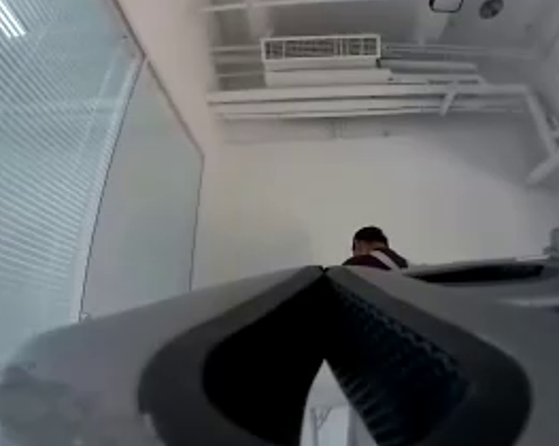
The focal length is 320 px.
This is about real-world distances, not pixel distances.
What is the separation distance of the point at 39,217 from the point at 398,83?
2.41 meters

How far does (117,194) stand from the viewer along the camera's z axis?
55.76 inches

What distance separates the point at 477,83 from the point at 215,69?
90.42 inches

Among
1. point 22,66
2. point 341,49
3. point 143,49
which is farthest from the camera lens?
point 341,49

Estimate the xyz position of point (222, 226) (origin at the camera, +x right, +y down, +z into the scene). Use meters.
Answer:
(-0.448, 0.033, 2.604)

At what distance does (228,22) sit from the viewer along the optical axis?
7.280 feet

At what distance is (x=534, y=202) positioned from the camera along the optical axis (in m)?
2.58

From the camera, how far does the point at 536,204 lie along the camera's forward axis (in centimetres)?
258.0

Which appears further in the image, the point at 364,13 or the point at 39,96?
the point at 364,13

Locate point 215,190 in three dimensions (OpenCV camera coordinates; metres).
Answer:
(-0.522, -0.254, 2.657)

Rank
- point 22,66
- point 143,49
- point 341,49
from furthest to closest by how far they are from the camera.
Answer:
point 341,49, point 143,49, point 22,66

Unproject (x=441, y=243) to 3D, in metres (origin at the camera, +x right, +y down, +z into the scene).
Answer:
(1.308, 0.229, 2.556)

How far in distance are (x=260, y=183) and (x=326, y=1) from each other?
5.150 feet

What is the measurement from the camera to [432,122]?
2.75 metres

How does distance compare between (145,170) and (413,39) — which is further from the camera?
(413,39)

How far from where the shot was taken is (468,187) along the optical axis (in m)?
2.63

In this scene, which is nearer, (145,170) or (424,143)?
(145,170)

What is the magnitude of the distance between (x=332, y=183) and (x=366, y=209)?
349mm

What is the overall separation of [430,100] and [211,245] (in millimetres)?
2144

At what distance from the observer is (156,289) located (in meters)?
1.89

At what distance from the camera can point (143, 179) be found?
1636 mm

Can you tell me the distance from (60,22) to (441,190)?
2.84 m

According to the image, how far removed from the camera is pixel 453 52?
7.597 ft
